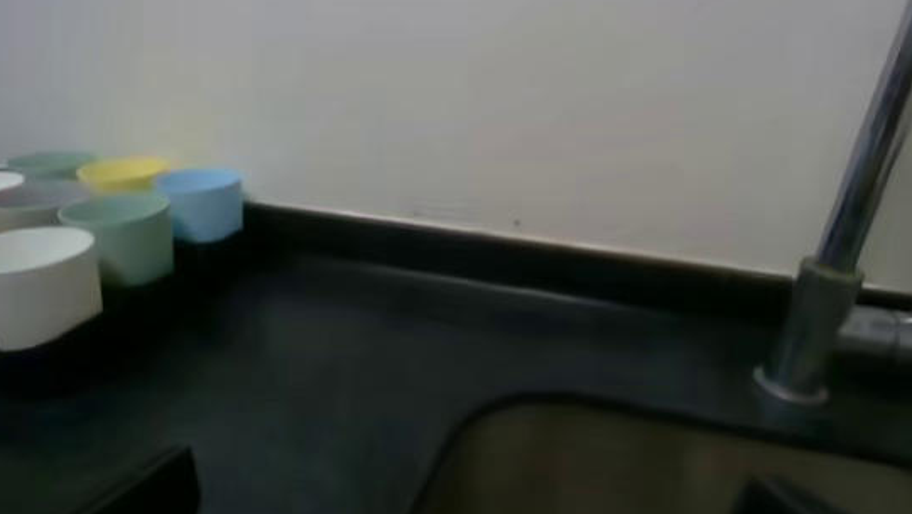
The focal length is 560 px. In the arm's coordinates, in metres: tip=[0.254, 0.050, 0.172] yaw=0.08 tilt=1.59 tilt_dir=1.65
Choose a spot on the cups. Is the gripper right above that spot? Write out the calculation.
Cups: pixel (44, 234)
Going straight down, the gripper lands: below the image
Offset right in the image ≈ -0.298 m
Offset up in the image ≈ 0.280 m
Image right, in the arm's axes = (cos(yaw), sin(yaw)) = (cos(0.08), sin(0.08)) = (0.997, 0.080)
Image up, in the arm's axes = (-sin(yaw), cos(yaw)) = (-0.080, 0.997)
Move = offset right × image right + offset up × image up = -0.298 × (0.997, 0.080) + 0.280 × (-0.080, 0.997) = (-0.320, 0.255) m
Goal = tip + move = (0.254, 0.050) + (-0.320, 0.255) = (-0.066, 0.305) m
Length of the move = √((-0.320)² + 0.255²) = 0.409 m
Lined up (within 0.02 m)? 0.409 ≥ 0.02, so no
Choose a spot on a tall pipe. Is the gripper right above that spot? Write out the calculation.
Tall pipe: pixel (860, 181)
Going straight down, the gripper lands: below the image
Offset right in the image ≈ 0.238 m
Offset up in the image ≈ 0.266 m
Image right, in the arm's axes = (cos(yaw), sin(yaw)) = (cos(0.08), sin(0.08)) = (0.997, 0.080)
Image up, in the arm's axes = (-sin(yaw), cos(yaw)) = (-0.080, 0.997)
Move = offset right × image right + offset up × image up = 0.238 × (0.997, 0.080) + 0.266 × (-0.080, 0.997) = (0.216, 0.284) m
Goal = tip + move = (0.254, 0.050) + (0.216, 0.284) = (0.470, 0.334) m
Length of the move = √(0.216² + 0.284²) = 0.357 m
Lined up (within 0.02 m)? 0.357 ≥ 0.02, so no
